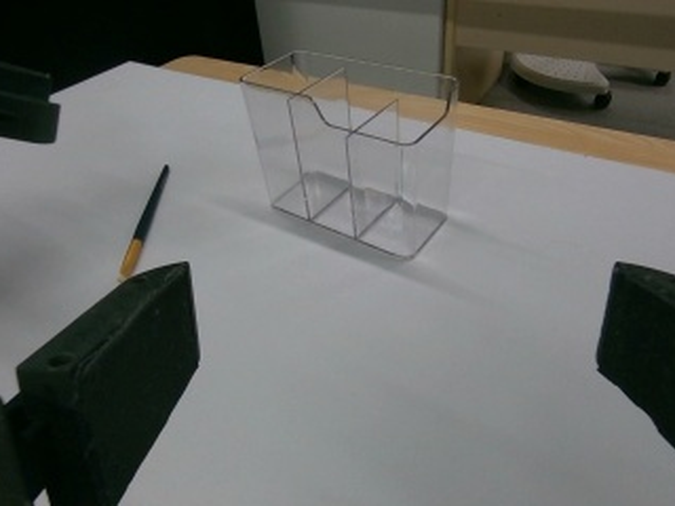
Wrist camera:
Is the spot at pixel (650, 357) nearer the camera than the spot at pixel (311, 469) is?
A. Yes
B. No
A.
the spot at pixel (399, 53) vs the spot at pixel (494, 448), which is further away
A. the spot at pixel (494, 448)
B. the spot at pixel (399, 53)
B.
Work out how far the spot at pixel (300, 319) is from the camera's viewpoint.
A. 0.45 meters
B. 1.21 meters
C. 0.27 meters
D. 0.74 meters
C.
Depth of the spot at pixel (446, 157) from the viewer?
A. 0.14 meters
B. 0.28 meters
B.
